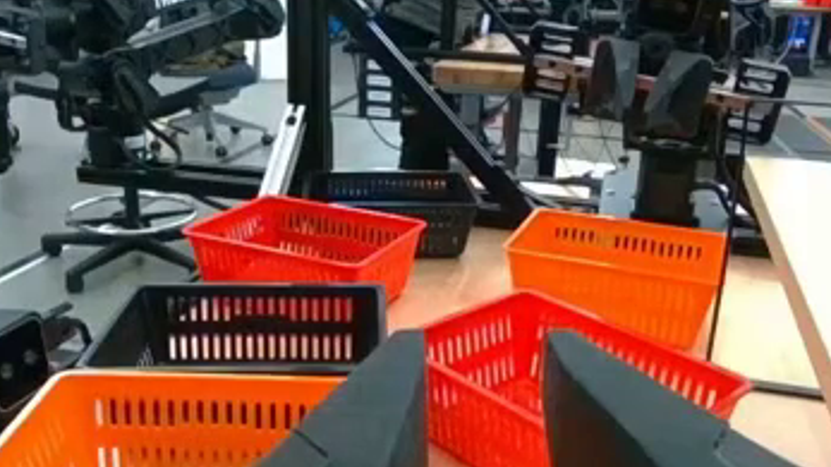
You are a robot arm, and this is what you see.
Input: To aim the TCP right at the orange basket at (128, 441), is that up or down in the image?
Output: down
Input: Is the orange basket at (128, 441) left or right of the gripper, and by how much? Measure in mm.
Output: 154 left
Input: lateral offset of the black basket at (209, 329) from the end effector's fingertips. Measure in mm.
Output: 145 left
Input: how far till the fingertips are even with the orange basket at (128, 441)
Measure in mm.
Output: 222
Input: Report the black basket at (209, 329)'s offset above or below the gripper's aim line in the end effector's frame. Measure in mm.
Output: 168 down
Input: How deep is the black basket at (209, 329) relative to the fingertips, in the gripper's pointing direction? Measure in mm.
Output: 340
